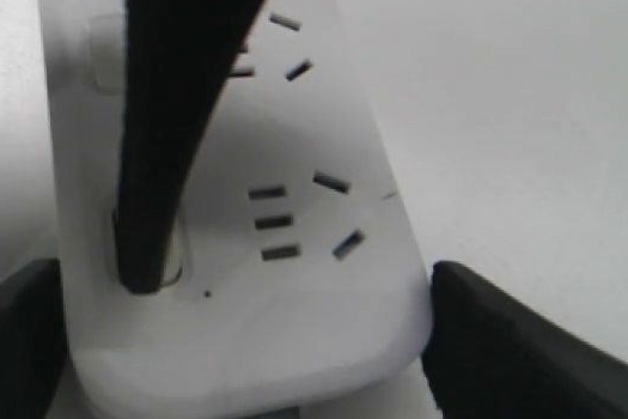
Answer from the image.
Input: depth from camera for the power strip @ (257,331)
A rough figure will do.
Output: 4 inches
